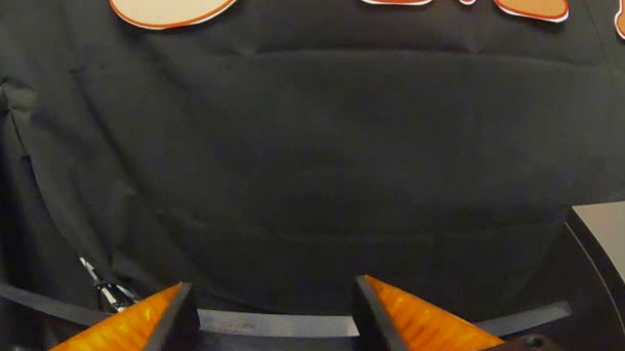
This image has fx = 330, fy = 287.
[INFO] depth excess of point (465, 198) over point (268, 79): 8.4cm
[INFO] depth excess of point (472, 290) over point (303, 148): 15.3cm
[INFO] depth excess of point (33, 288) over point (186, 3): 14.2cm
